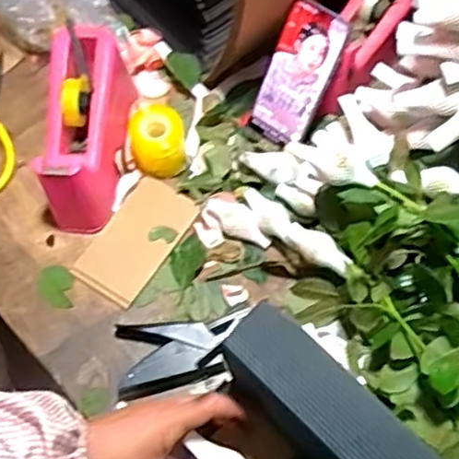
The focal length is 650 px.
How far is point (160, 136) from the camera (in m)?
0.717
